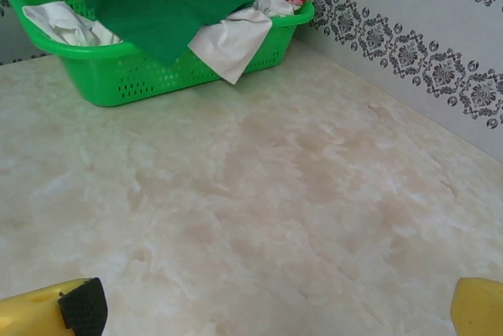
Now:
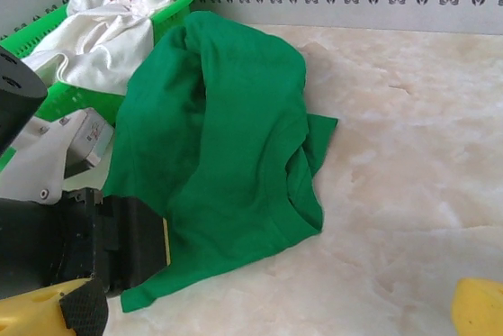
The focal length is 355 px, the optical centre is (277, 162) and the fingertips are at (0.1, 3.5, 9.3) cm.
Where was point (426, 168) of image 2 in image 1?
[453, 266]
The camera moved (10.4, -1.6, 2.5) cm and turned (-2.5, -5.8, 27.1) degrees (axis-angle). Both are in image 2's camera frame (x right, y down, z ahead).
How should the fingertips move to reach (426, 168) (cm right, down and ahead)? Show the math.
Match in image 1: (453, 266)
Lens distortion: small
Without the rotation = (453, 266) rotated by (2.5, 5.8, -27.1) degrees = (525, 151)
Parallax in x = 525 - 426 = 99 px
Pixels from centre = 525 - 277 = 248 px
Depth = (focal length × move right - pixels from centre × move ahead) / parallax = (355 × 10.4 - 248 × 2.5) / 99 = (3692 - 620) / 99 = 3072 / 99 = 31.0 cm
Right of the camera = (x - centre x) × depth / focal length = (426 - 277) × 31.0 / 355 = 13.0 cm
Down from the camera = (y - centre y) × depth / focal length = (168 - 162) × 31.0 / 355 = 0.5 cm
From the fingertips = (right, down, depth) - fingertips = (13.0, 0.5, 31.0) - (0.1, 3.5, 9.3) = (12.9, -3.0, 21.7) cm
Is that point where the fingertips would close? no
